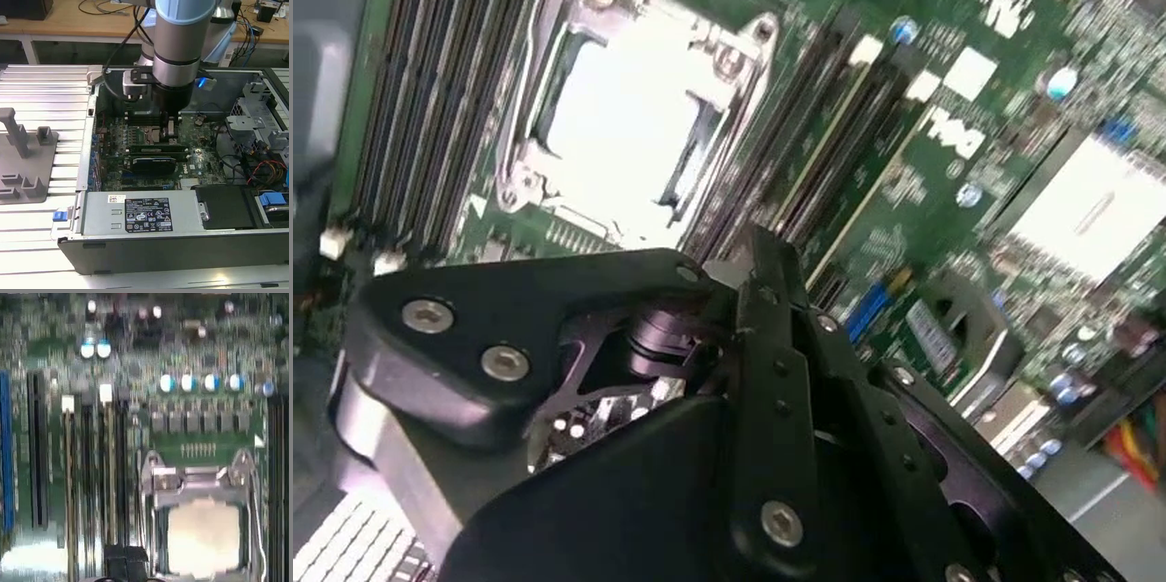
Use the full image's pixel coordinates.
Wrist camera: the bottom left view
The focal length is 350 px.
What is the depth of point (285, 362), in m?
0.212
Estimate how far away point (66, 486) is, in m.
0.206
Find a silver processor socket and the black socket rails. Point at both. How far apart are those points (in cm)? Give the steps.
Silver processor socket: at (201, 537), depth: about 20.5 cm
Black socket rails: at (95, 476), depth: about 20.6 cm
Offset in the image plane: about 7.3 cm
Depth offset = 20.6 - 20.5 = 0.1 cm
Straight-line distance = sqrt(offset in the image plane^2 + depth offset^2) = sqrt(7.3^2 + 0.1^2) = 7.3 cm
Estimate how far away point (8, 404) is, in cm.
20.1
